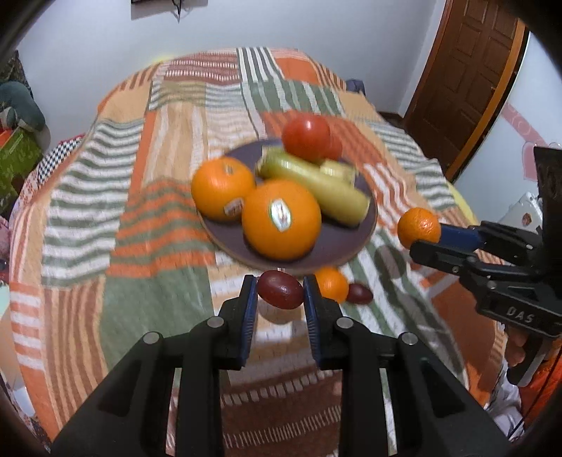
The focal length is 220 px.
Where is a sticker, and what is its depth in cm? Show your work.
Pixel: (280, 213)
Edge pixels: (273, 201), (287, 229)
Size in pixels = √((287 - 273)² + (229 - 201)²) = 31 px
Physical size ≈ 2.2 cm
Depth = focal length · physical size / size in pixels = 220 · 2.2 / 31 = 15.6 cm
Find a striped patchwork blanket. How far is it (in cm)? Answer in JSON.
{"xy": [114, 256], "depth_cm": 16.5}
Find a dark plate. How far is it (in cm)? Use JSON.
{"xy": [338, 243], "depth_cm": 20.0}
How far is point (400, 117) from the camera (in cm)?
180.1
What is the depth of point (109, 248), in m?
0.170
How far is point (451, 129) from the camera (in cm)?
130.5
